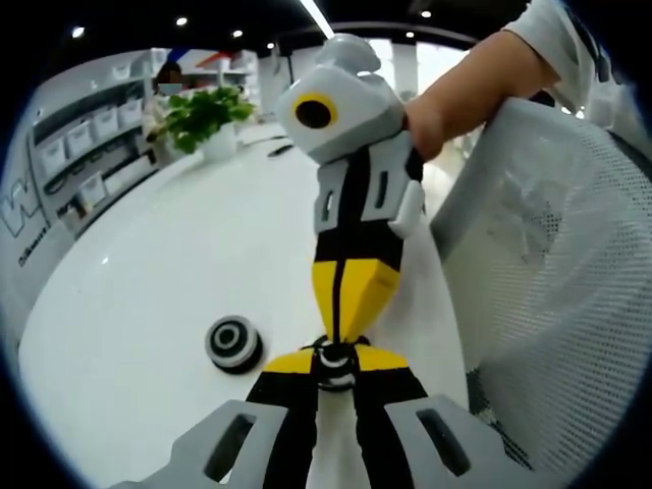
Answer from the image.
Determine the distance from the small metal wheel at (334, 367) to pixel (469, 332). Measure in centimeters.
Roughly 14.0 centimeters in a straight line.
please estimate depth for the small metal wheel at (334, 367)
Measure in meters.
About 0.115 meters from the camera.
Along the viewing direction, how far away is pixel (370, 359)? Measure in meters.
Close to 0.091 meters.
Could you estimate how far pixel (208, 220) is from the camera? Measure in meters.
Maybe 0.307 meters.
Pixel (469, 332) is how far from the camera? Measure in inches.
It's about 6.5 inches away.
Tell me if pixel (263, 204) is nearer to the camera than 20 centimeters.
No
